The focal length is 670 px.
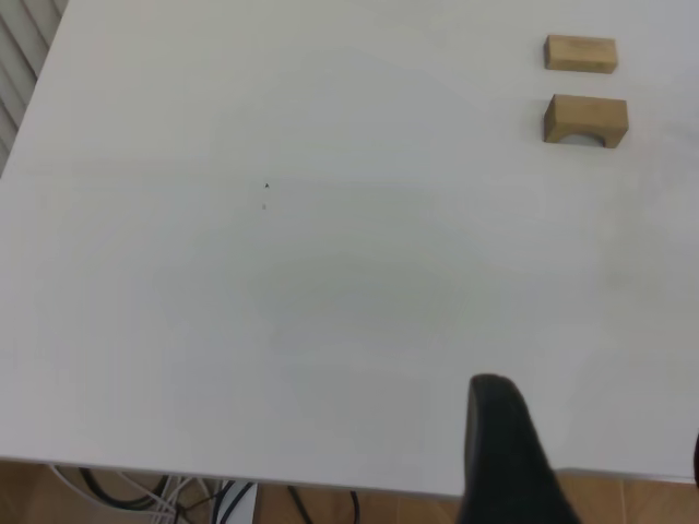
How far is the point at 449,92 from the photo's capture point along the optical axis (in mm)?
600

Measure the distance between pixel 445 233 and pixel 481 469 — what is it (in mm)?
450

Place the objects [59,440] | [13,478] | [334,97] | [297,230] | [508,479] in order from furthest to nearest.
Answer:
1. [13,478]
2. [334,97]
3. [297,230]
4. [59,440]
5. [508,479]

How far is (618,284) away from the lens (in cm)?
51.6

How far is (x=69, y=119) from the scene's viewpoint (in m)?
0.577

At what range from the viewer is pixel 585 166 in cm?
56.5

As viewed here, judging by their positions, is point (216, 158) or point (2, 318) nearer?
point (2, 318)

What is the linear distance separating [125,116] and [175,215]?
11.3 centimetres

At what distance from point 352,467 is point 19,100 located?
491 millimetres

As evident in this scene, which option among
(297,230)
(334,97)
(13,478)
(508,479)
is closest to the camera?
(508,479)

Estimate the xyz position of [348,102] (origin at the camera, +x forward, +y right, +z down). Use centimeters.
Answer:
(59.2, -0.7, -14.9)

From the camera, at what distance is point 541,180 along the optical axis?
21.96 inches

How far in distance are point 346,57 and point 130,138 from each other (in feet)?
0.674

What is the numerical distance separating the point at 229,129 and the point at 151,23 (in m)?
0.146

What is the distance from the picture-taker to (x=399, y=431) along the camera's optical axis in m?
0.464

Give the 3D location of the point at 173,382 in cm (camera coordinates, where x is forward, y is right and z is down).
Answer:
(47.6, -13.0, 8.0)

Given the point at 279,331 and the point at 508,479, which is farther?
the point at 279,331

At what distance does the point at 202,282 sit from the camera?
1.677ft

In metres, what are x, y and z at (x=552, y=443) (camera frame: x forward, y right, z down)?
(0.461, 0.134, 0.119)

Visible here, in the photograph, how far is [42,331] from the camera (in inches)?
19.35

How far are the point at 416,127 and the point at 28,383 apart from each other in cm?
36.4

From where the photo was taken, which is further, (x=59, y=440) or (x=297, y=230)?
(x=297, y=230)

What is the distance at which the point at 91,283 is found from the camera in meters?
0.509
